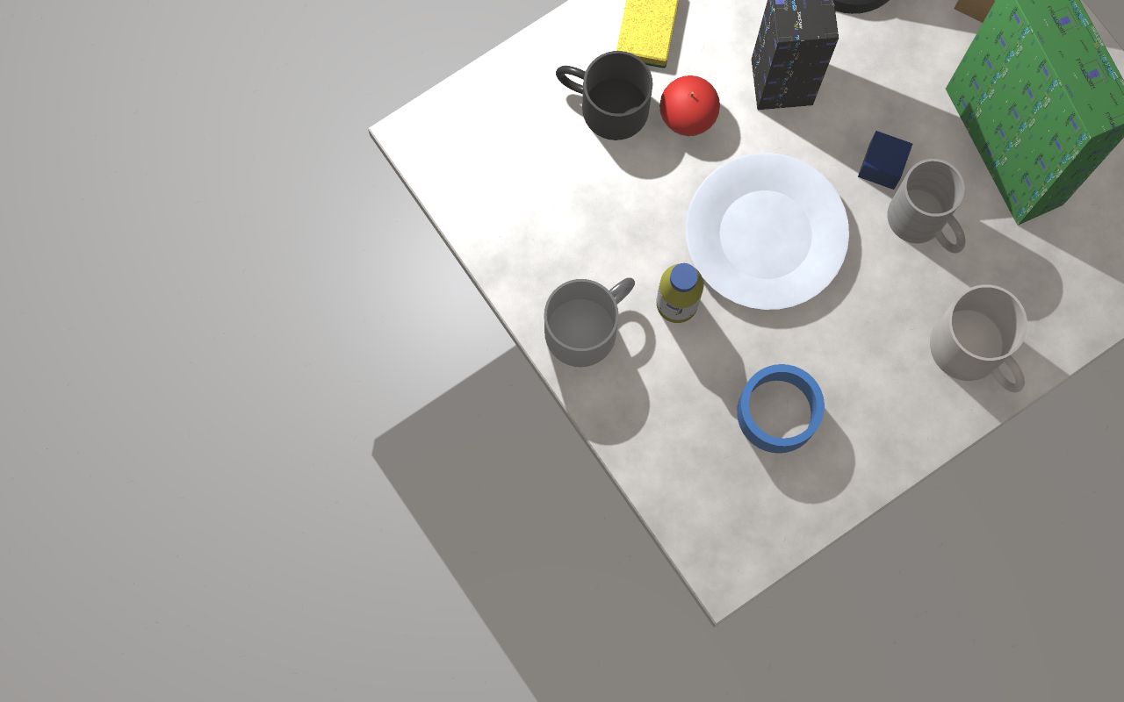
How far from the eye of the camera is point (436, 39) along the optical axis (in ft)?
9.41

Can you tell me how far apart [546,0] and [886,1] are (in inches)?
31.00

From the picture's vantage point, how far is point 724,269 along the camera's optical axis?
2151mm

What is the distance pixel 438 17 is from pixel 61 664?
1.12m

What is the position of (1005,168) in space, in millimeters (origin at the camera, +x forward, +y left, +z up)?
(2132, -511, 211)

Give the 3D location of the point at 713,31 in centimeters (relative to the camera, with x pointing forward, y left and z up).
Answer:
(222.8, -18.2, 38.5)

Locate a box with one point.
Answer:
(793, 52)

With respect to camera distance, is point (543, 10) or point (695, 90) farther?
point (543, 10)

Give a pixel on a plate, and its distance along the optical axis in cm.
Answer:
(767,231), 216.8 cm

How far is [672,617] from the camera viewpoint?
8.766 ft

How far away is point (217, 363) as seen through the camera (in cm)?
275.3

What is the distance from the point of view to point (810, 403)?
6.939ft

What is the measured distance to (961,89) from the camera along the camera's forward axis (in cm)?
216.1

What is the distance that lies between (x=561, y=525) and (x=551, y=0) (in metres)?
0.82

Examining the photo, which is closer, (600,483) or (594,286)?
(594,286)

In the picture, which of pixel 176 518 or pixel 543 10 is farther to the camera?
pixel 543 10

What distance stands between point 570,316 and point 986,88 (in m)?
0.54

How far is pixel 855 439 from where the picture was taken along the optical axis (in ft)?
6.95

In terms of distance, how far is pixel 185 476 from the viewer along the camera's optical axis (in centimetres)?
271.5
